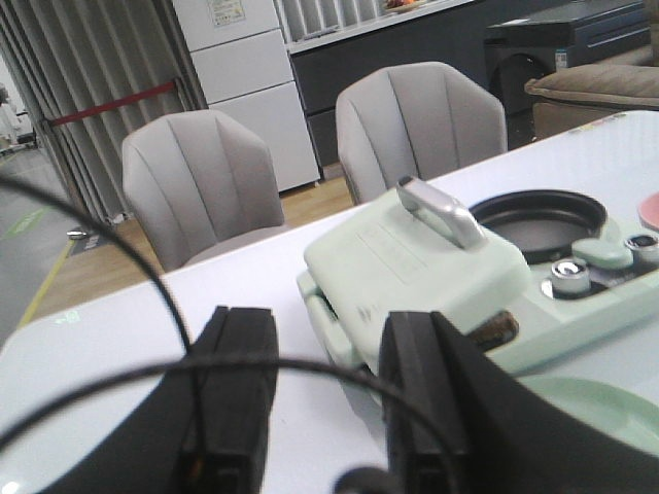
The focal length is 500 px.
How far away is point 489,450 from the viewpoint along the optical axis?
2.80 inches

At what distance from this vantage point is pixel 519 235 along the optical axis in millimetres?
610

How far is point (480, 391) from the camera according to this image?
7.8 cm

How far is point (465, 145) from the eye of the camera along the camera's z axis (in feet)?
4.73

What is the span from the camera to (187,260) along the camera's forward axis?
1.70 meters

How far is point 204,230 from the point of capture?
175.6 cm

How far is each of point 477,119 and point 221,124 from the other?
0.84m

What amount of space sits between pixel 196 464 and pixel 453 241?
1.395 feet

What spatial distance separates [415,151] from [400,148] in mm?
51

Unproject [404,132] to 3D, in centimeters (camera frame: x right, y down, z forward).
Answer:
(21.5, -26.7, 147.0)

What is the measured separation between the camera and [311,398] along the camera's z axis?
1.713 ft

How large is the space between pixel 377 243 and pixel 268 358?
0.46 m

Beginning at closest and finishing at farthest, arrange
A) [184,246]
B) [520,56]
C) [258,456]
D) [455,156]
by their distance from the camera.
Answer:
1. [258,456]
2. [455,156]
3. [184,246]
4. [520,56]

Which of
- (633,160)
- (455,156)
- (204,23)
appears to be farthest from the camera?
(204,23)

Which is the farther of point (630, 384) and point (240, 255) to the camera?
point (240, 255)

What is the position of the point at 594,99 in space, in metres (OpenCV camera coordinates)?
(0.846, -0.400, 1.631)

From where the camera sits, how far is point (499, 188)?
2.916ft

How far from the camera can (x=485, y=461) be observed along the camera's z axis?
0.07m

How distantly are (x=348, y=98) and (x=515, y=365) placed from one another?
1091 mm

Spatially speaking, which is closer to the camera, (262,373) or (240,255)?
(262,373)

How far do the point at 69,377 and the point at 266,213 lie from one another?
113.3 centimetres

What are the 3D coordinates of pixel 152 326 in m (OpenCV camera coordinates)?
(-0.260, 0.151, 0.745)
